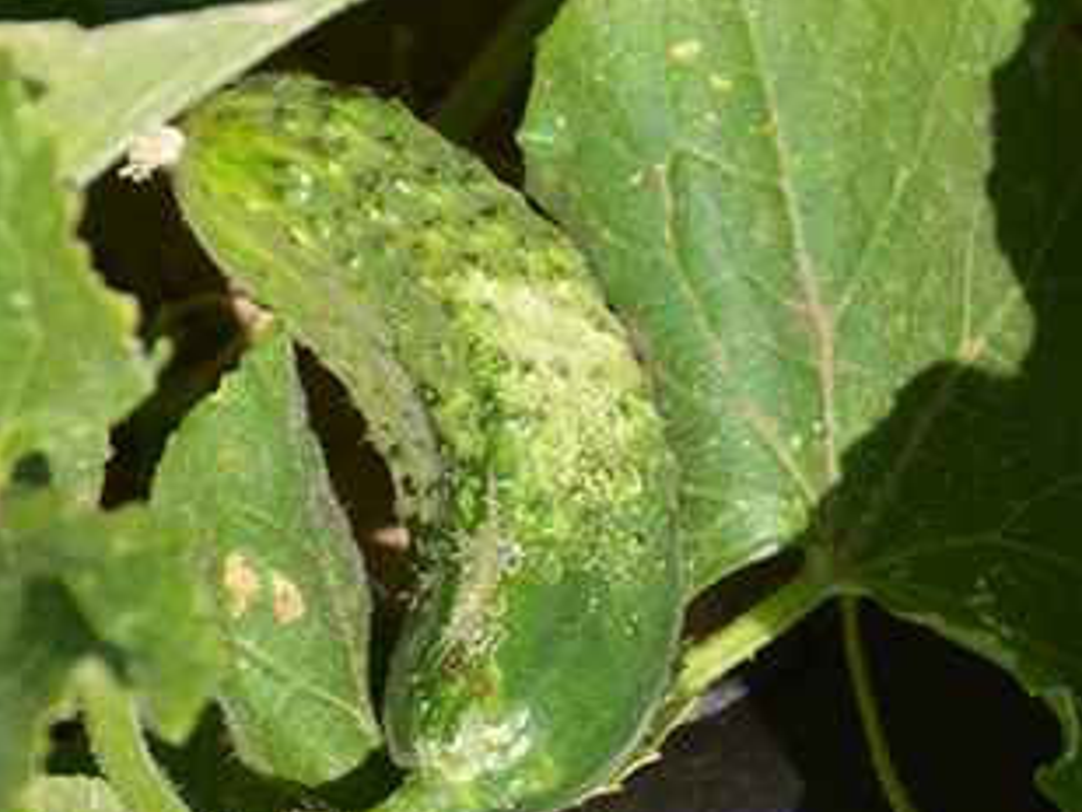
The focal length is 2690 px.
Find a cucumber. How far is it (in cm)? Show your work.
Position in the image: (463, 432)
Endpoints: (309, 82), (611, 775)
Size in pixels = √((611 − 309)² + (775 − 82)²) = 756 px
Actual size ≈ 11.4 cm
Distance from the camera = focal length × actual size ÷ size in pixels = 2690 × 11.4 ÷ 756 = 40.6 cm
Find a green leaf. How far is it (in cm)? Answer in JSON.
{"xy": [208, 40], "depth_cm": 34.3}
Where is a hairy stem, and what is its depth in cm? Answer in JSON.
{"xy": [880, 733], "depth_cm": 48.5}
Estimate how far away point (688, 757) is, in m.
0.51
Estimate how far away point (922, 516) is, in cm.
44.0
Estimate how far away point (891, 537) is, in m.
0.44
